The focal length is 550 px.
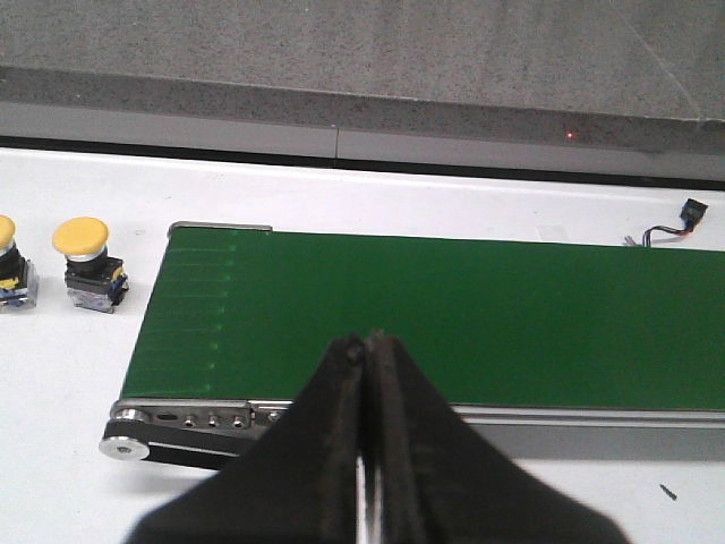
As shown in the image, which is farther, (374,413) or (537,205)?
(537,205)

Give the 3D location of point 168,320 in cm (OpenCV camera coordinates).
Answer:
(-13.0, 4.9, 37.2)

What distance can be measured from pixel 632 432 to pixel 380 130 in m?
0.36

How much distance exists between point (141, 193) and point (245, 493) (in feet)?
1.78

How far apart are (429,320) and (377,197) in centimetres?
22.4

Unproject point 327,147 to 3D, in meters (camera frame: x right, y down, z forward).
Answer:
(-0.039, -0.108, 0.605)

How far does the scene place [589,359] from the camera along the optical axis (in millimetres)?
380

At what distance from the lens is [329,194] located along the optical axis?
583 mm

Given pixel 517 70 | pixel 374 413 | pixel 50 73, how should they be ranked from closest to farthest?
1. pixel 374 413
2. pixel 50 73
3. pixel 517 70

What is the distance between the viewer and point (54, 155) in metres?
0.58

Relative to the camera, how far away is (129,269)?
48.8cm

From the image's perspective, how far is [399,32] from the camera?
65.6 cm

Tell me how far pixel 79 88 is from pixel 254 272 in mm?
291

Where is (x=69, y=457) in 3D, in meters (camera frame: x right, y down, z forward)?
(-0.194, 0.139, 0.370)

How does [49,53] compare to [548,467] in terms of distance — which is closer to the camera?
[548,467]

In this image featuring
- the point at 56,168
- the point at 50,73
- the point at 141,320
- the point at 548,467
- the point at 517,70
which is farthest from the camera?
the point at 517,70

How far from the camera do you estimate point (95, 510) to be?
349mm

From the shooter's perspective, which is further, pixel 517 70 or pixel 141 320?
pixel 517 70

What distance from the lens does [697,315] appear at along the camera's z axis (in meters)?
0.42

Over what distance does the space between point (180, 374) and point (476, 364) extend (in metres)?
0.19

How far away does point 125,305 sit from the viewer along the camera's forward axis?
46.1cm

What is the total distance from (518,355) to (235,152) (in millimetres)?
380

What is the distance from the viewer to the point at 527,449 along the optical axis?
40.7 cm
